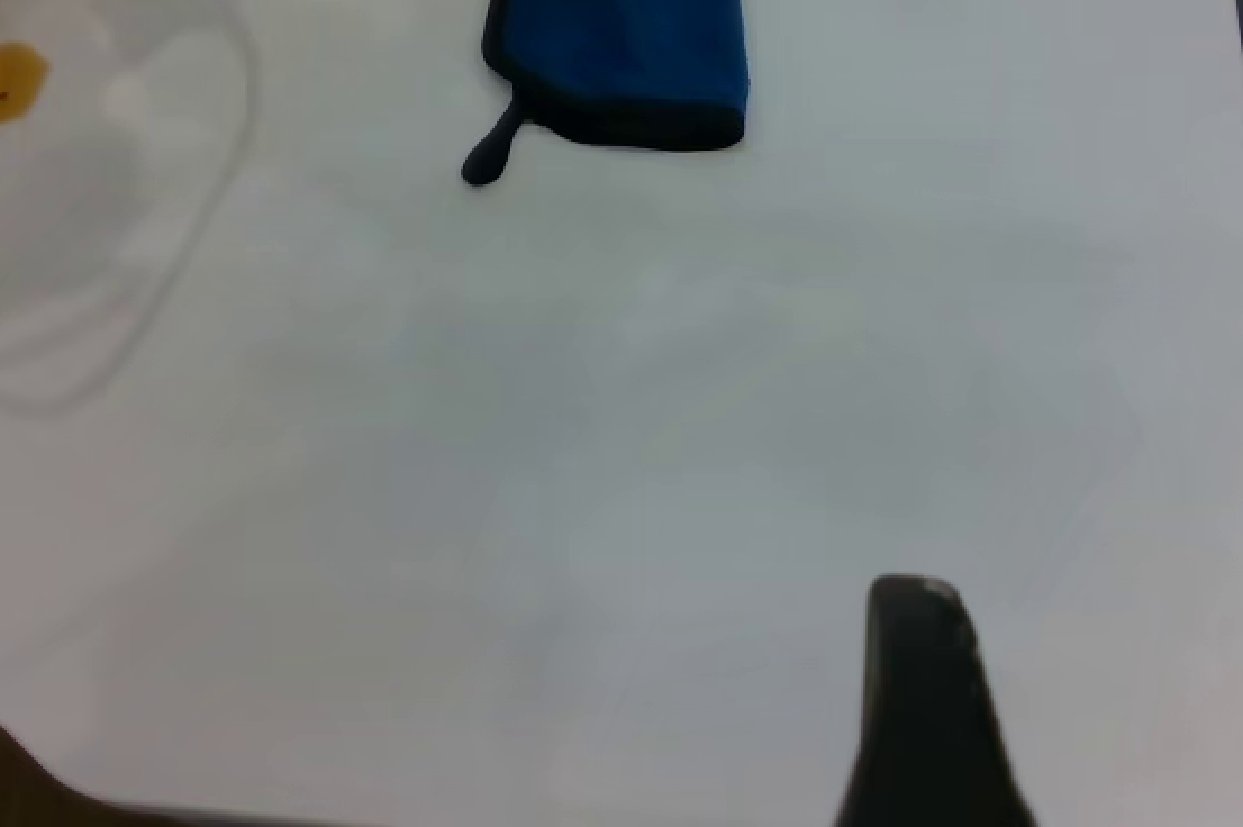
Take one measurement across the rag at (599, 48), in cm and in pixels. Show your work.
Real span: about 11.1 cm
Edge pixels: (481, 43), (744, 56)
Span in the image = sqrt((744 - 481)^2 + (56 - 43)^2) = 263 px
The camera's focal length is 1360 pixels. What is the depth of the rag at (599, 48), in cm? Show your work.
Distance = focal length * real span / span in the image = 1360 * 11.1 / 263 = 57.4 cm
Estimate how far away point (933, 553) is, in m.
0.484
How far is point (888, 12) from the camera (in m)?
0.599
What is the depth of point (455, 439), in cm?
50.5
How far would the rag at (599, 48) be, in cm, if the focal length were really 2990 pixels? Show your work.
Distance = focal length * real span / span in the image = 2990 * 11.1 / 263 = 126.2 cm
